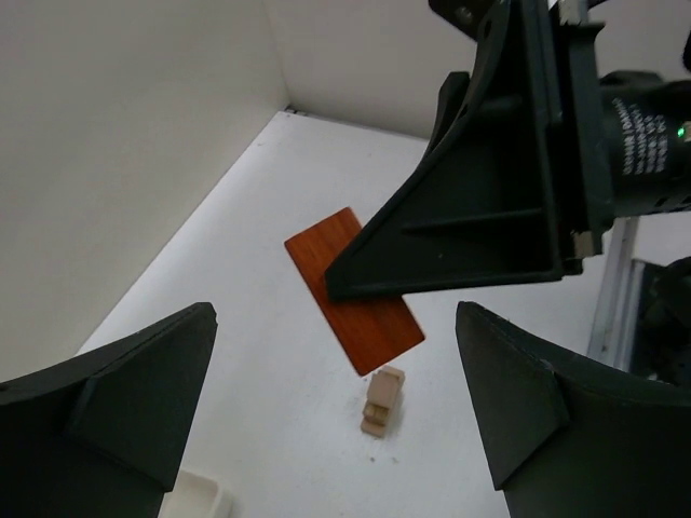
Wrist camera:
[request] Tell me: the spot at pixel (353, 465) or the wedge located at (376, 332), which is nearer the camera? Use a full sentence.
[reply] Of the spot at pixel (353, 465) and the wedge located at (376, 332), nearest the camera position is the wedge located at (376, 332).
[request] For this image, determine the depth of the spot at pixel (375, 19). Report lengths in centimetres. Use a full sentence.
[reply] The spot at pixel (375, 19) lies at roughly 72.6 cm from the camera.
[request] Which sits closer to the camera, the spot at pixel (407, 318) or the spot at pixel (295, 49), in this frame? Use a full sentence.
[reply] In the comparison between the spot at pixel (407, 318) and the spot at pixel (295, 49), the closer to the camera is the spot at pixel (407, 318).
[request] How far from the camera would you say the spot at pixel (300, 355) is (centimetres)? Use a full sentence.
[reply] The distance from the camera to the spot at pixel (300, 355) is 61.3 cm.
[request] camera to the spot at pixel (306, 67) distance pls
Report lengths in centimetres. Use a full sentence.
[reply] The estimated depth of the spot at pixel (306, 67) from the camera is 87.1 cm.
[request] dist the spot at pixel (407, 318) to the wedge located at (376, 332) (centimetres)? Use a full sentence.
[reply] The distance from the spot at pixel (407, 318) to the wedge located at (376, 332) is 1.3 cm.
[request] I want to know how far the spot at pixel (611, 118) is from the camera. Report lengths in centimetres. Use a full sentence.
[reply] From the lens, the spot at pixel (611, 118) is about 15.7 cm away.
